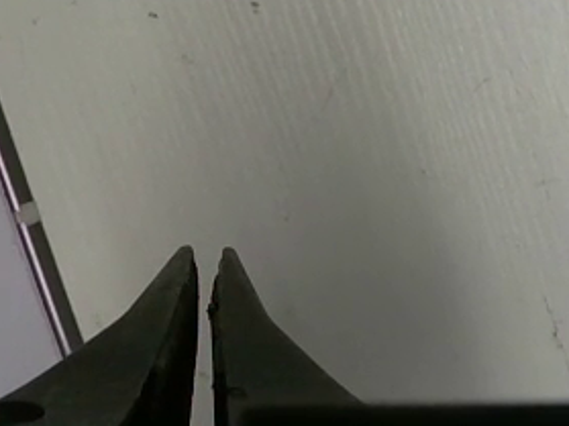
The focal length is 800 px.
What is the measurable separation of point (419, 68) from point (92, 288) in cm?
13.6

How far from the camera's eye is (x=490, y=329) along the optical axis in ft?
0.80

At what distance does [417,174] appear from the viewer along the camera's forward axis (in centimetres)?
24.2

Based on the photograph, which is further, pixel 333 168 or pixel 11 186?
pixel 11 186

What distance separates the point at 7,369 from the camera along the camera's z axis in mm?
295

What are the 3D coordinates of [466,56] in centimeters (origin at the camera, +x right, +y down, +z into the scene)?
(5.2, -4.5, 23.2)

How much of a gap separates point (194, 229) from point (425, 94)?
8.7cm

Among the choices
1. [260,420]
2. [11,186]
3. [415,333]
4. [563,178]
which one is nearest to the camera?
[260,420]

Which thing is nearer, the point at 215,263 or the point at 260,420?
the point at 260,420

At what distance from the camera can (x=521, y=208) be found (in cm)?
23.5

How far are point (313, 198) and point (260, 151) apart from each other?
2.3 centimetres

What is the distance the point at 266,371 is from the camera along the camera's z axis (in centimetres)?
9.0

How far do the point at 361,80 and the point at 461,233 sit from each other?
0.06 meters

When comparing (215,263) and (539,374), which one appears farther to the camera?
(215,263)

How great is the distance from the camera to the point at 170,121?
0.26 meters

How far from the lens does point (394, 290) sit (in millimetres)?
250

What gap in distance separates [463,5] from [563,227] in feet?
0.23

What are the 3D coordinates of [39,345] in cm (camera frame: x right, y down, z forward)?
(-8.9, 4.8, 28.9)

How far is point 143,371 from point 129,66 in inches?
7.48

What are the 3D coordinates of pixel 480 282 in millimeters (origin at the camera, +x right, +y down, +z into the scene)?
(58, 20, 242)

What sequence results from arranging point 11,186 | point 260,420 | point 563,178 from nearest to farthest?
point 260,420 → point 563,178 → point 11,186

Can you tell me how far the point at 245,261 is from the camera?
0.26 meters

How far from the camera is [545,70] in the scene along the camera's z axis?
22.7 centimetres
